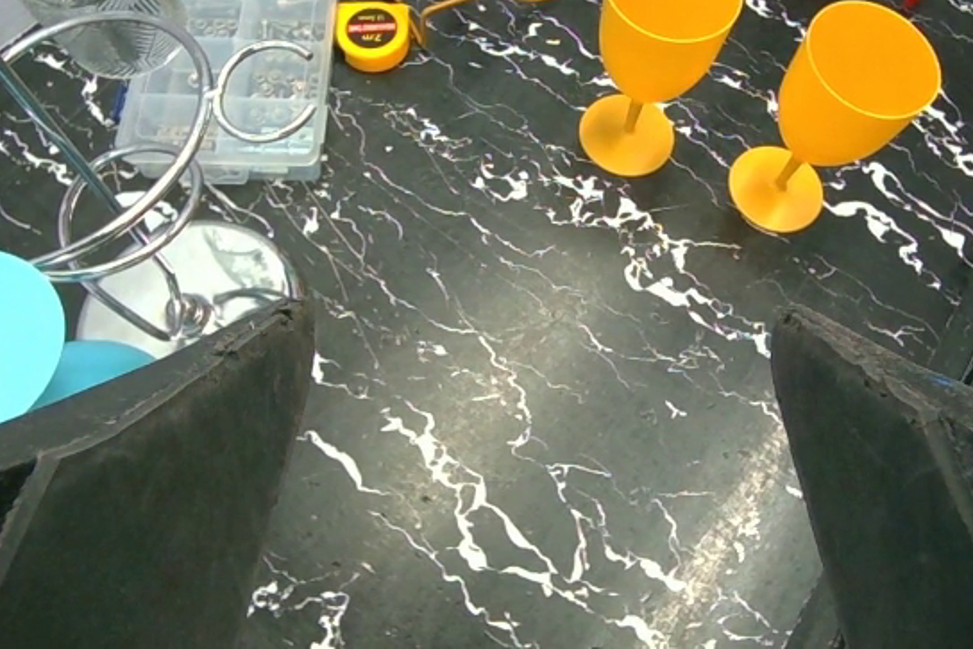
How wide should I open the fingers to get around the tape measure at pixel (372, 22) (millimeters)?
57

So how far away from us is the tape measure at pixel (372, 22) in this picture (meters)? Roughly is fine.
0.61

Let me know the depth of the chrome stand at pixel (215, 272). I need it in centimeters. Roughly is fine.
51

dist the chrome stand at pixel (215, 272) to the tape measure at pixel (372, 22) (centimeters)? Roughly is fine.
23

